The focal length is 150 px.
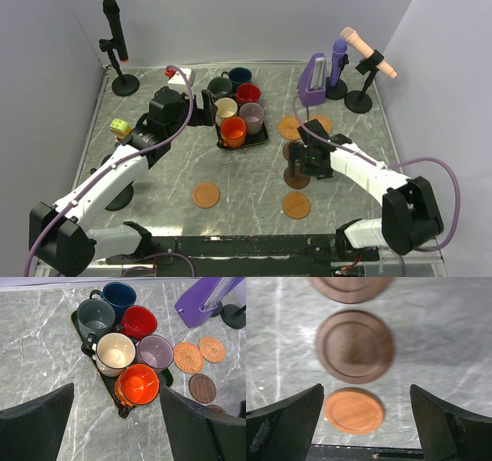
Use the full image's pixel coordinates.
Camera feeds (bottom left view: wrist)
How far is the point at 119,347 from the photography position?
387 millimetres

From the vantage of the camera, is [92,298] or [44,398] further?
[92,298]

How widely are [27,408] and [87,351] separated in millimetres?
284

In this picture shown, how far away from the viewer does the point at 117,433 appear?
0.360 meters

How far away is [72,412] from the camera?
0.355m

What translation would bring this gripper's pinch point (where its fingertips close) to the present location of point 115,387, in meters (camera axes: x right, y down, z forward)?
(-0.012, 0.025, 0.220)

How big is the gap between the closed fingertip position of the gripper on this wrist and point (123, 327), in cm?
23.4

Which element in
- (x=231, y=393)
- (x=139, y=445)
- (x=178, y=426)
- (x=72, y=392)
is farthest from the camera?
(x=231, y=393)

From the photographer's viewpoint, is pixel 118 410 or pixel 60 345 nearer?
pixel 118 410

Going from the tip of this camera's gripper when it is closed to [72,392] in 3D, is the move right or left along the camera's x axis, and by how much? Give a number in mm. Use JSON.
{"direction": "left", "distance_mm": 43}

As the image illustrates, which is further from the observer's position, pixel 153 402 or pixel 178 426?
pixel 153 402

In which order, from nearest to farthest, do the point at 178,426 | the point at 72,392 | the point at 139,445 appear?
the point at 178,426, the point at 72,392, the point at 139,445

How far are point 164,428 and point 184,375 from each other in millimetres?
168

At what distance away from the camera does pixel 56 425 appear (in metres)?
0.111

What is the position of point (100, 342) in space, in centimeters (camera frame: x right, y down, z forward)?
(-4.8, -6.0, 33.2)

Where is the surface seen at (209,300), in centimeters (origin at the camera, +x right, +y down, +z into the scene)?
(26.4, -21.0, 44.9)

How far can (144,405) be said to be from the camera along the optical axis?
1.296ft

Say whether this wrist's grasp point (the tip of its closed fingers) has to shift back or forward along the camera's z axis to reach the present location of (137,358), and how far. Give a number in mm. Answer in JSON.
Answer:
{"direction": "forward", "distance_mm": 196}

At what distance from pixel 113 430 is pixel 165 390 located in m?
0.269

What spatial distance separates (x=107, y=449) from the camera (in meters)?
0.344

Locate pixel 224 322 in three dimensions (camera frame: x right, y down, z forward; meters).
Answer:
(0.386, -0.181, 0.566)

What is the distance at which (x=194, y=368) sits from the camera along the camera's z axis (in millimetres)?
462

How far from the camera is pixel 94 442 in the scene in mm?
343

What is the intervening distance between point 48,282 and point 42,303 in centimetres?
9.1

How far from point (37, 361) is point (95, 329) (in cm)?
17.4

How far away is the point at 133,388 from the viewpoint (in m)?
0.391

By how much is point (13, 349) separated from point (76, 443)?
0.281 metres
